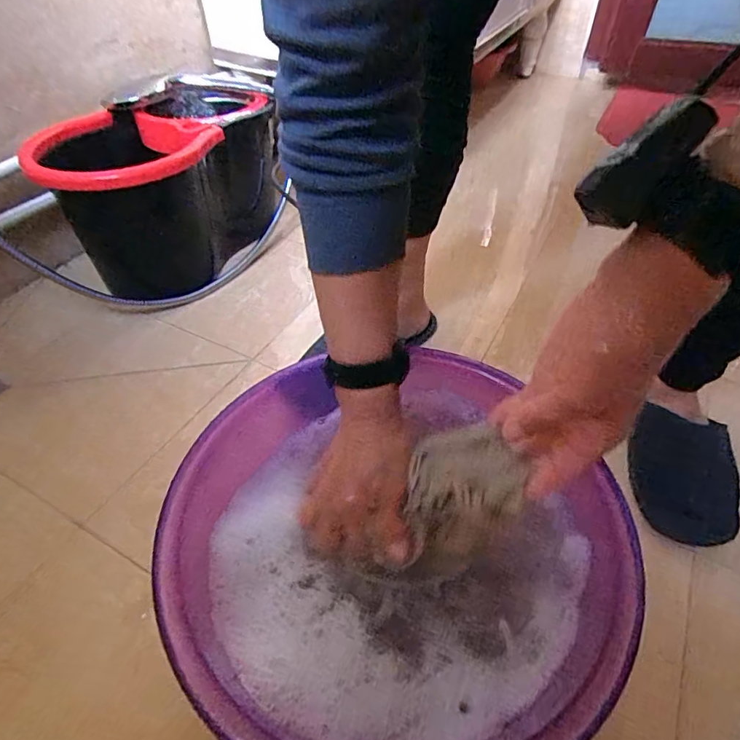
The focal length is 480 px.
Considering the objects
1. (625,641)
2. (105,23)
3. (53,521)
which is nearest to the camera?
(625,641)

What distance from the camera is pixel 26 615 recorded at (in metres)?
0.460

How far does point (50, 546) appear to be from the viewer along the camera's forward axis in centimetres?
51.0

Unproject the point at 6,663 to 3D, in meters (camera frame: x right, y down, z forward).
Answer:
(-0.325, 0.262, 0.431)

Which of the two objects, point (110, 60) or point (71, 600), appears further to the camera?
point (110, 60)

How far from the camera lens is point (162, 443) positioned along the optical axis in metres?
0.596

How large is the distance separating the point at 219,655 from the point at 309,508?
130 mm

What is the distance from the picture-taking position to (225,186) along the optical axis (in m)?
0.789

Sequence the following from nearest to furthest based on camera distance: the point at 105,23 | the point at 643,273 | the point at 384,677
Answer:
the point at 643,273, the point at 384,677, the point at 105,23

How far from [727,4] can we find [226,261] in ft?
4.257

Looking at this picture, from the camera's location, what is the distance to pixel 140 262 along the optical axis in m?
0.767

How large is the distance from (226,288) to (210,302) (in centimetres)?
4.1

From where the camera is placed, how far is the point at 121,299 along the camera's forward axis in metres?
0.684

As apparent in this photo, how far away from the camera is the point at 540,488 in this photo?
0.348 metres

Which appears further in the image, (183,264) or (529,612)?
(183,264)

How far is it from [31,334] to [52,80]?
1.228ft

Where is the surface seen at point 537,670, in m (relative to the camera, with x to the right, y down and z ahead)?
(0.130, 0.233, 0.372)

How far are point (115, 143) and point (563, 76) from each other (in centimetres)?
124.8

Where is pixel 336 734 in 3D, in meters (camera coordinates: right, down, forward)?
(-0.024, 0.261, 0.344)

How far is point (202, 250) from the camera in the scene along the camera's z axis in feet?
2.612

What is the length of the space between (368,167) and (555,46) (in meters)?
1.390

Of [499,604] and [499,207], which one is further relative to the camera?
[499,207]

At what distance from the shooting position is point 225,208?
80.2 cm
